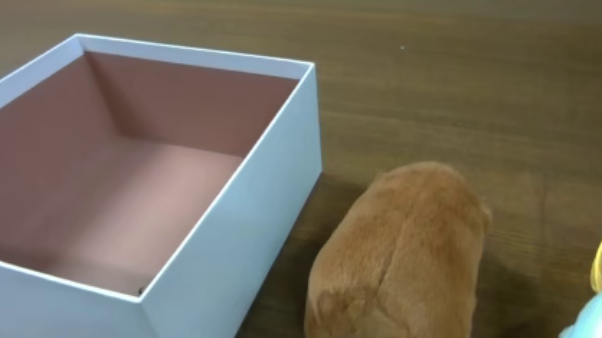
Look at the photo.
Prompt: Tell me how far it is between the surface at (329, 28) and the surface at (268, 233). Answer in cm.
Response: Roughly 35.9 centimetres.

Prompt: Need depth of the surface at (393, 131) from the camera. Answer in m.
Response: Roughly 0.397 metres.

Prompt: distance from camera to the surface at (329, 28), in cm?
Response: Roughly 56.7 centimetres.

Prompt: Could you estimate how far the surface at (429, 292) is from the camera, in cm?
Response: Roughly 19.1 centimetres.

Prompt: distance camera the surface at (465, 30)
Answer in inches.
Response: Roughly 21.1 inches.

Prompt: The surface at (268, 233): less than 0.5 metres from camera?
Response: Yes.

